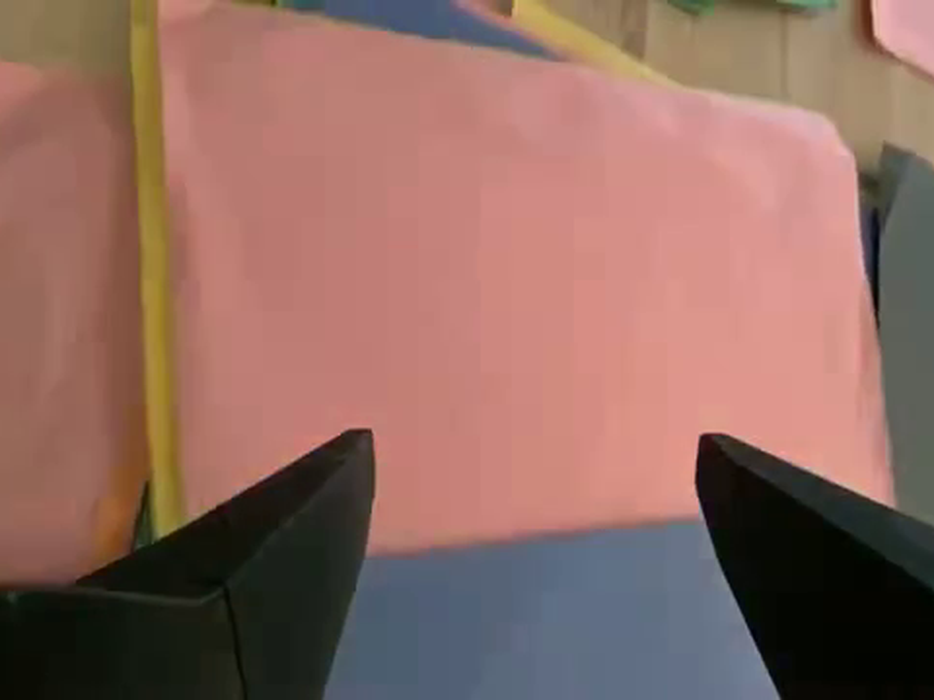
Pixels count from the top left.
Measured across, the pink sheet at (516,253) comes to 18 cm.
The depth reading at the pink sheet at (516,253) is 23 cm.
